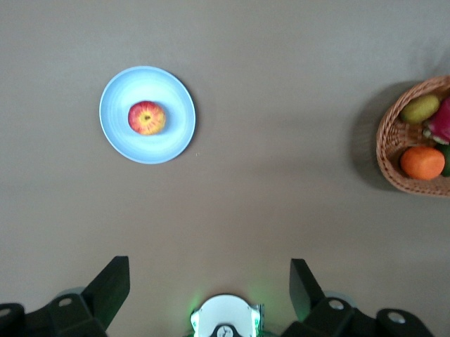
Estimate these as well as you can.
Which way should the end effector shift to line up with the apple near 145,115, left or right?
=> left
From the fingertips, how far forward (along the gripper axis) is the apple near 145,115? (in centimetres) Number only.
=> 37.0
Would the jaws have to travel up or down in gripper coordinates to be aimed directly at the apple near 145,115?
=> up
